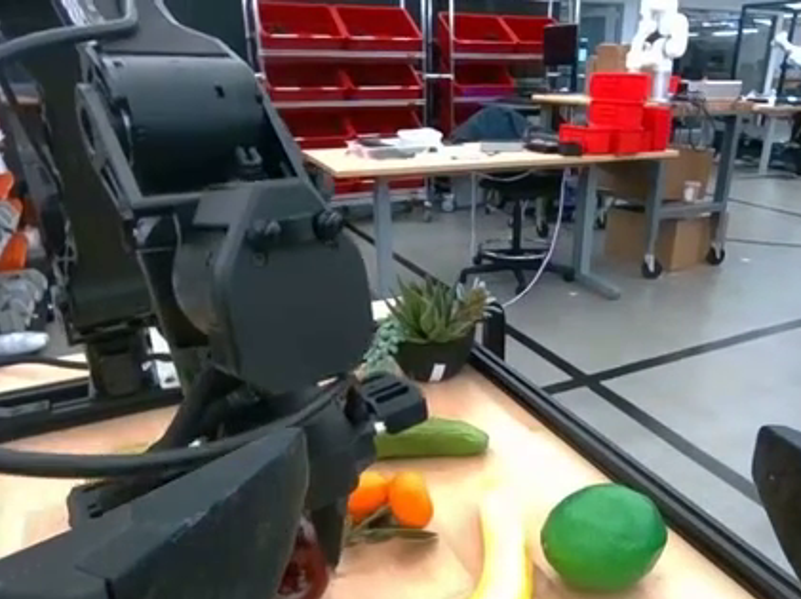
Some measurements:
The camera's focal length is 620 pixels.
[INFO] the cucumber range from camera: 21.5 inches.
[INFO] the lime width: 3.1 inches.
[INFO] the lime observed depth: 15.4 inches.
